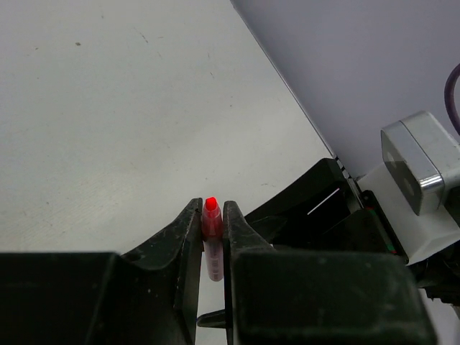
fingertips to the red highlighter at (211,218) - 1.8 centimetres
